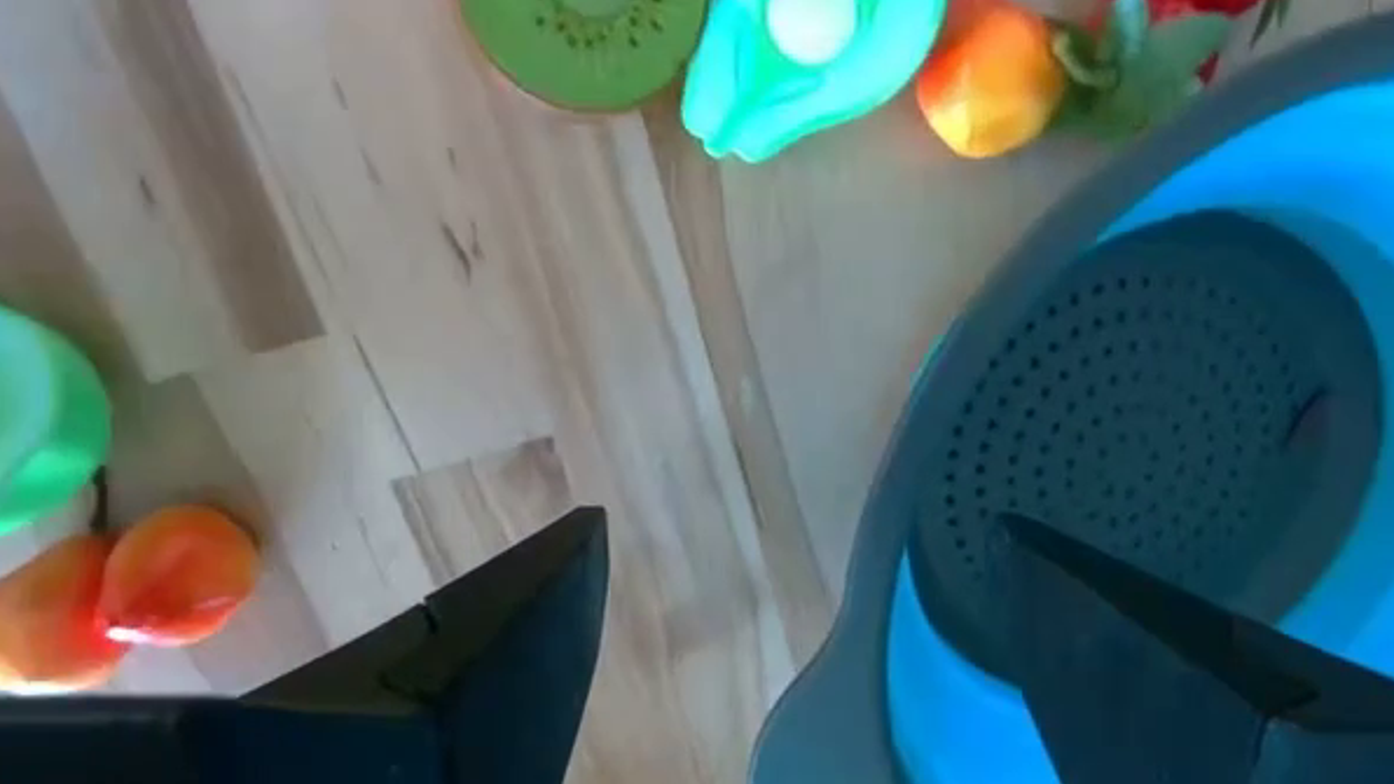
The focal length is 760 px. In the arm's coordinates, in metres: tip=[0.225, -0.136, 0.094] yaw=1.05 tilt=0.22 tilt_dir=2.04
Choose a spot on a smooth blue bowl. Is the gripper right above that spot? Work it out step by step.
Smooth blue bowl: pixel (1285, 277)
Spot straight below the gripper: (724, 439)
Error right in the image: about 0.144 m
Error up in the image: about 0.042 m
Image right, in the arm's axes = (cos(yaw), sin(yaw)) = (cos(1.05), sin(1.05)) = (0.498, 0.867)
Image up, in the arm's axes = (-sin(yaw), cos(yaw)) = (-0.867, 0.498)
Move = error right * image right + error up * image up = 0.144 * (0.498, 0.867) + 0.042 * (-0.867, 0.498) = (0.035, 0.146) m
New position = tip + move = (0.225, -0.136) + (0.035, 0.146) = (0.260, 0.010) m
Distance to move = sqrt(0.035^2 + 0.146^2) = 0.150 m
Lined up (within 0.02 m)? 0.150 >= 0.02, so no
